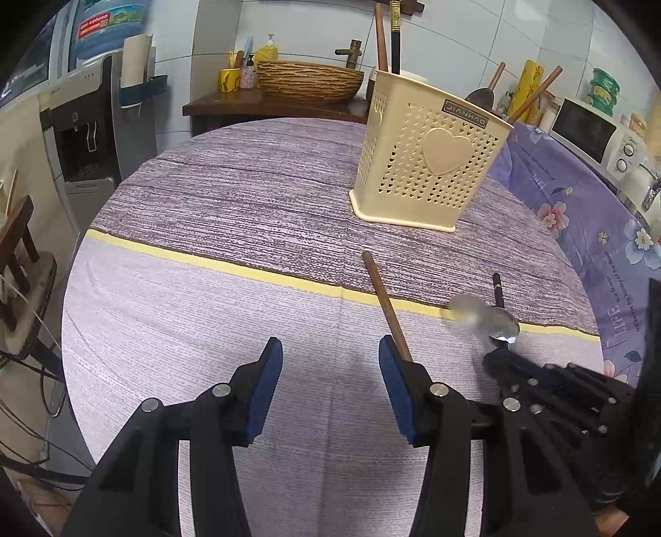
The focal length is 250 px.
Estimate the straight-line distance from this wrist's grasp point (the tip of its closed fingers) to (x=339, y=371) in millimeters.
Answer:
36

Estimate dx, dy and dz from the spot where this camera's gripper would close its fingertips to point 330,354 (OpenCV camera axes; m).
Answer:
(0.000, 0.016, 0.031)

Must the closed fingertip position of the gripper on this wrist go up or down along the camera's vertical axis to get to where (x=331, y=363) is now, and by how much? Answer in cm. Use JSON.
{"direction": "down", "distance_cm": 2.1}

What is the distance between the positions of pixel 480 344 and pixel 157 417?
0.736 ft

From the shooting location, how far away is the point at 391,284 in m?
0.213

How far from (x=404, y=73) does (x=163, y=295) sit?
78.8 cm

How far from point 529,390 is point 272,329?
6.80 inches

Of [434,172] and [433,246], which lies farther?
[433,246]

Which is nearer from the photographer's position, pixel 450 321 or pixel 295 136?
pixel 450 321

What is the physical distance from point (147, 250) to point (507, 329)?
331 millimetres

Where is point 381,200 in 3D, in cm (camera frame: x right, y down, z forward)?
(5.2, -8.0, 25.1)

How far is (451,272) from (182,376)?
252 mm

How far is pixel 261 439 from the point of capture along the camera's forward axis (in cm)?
11.7

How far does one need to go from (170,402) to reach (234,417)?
92mm

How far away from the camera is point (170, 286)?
169 millimetres

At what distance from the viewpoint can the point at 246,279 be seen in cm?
18.9

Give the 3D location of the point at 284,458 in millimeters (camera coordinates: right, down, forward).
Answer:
(-26, 100, 112)

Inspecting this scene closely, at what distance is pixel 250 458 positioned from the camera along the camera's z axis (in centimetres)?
10.8

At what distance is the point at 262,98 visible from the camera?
26.95 inches

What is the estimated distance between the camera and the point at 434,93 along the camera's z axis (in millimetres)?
158

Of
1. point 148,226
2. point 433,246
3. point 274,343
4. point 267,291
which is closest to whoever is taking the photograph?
point 274,343

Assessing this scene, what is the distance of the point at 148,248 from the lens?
18.8 cm

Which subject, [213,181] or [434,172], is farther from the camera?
[213,181]

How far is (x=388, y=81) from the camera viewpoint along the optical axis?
0.163 metres

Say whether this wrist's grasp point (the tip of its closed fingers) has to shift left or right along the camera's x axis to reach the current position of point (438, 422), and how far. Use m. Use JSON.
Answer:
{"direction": "right", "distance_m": 0.032}

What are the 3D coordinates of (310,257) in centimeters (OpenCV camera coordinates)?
(-1.8, -1.7, 21.6)

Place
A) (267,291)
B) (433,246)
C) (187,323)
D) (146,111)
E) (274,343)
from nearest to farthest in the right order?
(274,343)
(187,323)
(267,291)
(433,246)
(146,111)
